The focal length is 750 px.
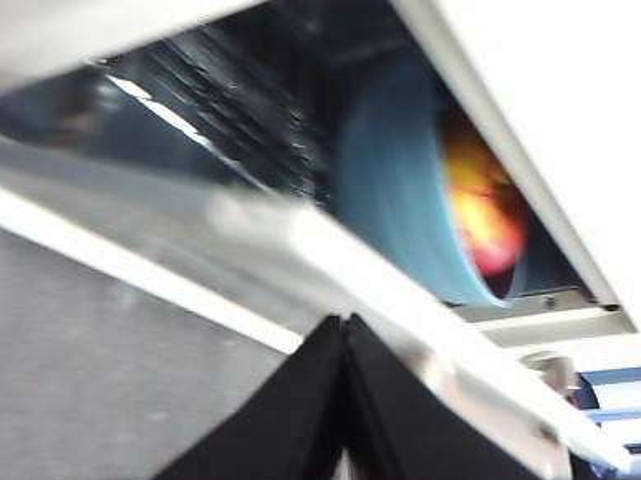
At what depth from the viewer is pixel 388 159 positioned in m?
0.30

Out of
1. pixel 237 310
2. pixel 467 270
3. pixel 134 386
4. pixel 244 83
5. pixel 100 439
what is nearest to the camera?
pixel 467 270

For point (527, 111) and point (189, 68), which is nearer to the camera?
point (527, 111)

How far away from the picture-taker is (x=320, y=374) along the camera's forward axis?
0.11 metres

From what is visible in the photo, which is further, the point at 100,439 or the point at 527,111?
the point at 100,439

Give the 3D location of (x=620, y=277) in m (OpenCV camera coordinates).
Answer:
(0.123, 0.015, 0.308)

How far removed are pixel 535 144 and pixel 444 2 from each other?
67mm

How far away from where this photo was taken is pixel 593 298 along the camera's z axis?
33.9cm

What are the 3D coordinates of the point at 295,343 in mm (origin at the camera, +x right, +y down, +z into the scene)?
(-14, 57, 419)

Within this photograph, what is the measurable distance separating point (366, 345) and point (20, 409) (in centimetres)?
22.1

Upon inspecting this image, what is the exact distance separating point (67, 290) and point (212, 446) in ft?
0.83

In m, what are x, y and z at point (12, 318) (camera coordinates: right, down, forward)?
(-0.118, 0.030, 0.297)

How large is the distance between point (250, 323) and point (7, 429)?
0.13 meters

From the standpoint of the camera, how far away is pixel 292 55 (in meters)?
0.46

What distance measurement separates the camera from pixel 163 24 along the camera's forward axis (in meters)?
0.17

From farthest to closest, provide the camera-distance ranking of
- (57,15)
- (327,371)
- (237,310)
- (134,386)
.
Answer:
(237,310) → (134,386) → (57,15) → (327,371)

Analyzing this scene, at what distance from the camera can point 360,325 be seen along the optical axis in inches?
4.90

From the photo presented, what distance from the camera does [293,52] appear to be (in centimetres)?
45.5

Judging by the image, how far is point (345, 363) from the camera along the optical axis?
0.11 meters

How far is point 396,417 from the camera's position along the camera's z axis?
0.09m

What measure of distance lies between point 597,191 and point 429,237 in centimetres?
6.6

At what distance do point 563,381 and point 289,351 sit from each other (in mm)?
147

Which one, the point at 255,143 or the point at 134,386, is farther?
the point at 255,143
